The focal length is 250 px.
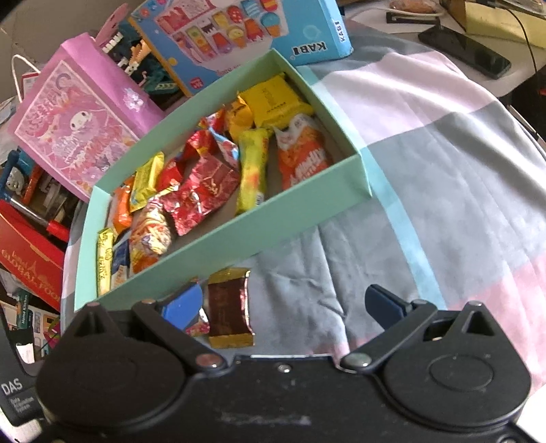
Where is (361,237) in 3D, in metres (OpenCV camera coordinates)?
(0.062, 0.009, 0.193)

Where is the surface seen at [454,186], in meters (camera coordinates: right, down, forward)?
(0.142, -0.033, 0.174)

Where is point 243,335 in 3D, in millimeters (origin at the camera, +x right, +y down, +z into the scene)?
(-32, 91, 195)

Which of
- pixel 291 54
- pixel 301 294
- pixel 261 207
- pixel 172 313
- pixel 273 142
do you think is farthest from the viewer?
pixel 291 54

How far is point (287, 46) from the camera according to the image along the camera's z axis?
1.024ft

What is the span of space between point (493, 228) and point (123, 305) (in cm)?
36.5

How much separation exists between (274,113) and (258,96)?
0.181ft

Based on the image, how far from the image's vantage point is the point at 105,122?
314 millimetres

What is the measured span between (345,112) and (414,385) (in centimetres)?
26.6

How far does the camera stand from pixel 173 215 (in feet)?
0.81

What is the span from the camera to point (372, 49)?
10.99 inches

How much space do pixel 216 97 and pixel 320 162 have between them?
208mm

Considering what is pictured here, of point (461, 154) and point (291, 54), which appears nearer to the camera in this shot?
point (461, 154)

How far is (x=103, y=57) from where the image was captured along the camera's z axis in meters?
0.28

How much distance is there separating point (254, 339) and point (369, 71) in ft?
1.07

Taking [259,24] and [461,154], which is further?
[259,24]

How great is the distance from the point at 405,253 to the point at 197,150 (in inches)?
9.80

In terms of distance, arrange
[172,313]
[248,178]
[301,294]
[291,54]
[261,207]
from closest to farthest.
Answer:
[172,313]
[261,207]
[301,294]
[248,178]
[291,54]

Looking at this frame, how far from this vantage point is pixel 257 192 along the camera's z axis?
0.730 feet

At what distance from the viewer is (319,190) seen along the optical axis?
0.17 meters

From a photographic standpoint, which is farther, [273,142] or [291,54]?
[291,54]

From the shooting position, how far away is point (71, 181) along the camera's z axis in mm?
360

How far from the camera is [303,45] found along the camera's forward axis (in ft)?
1.00
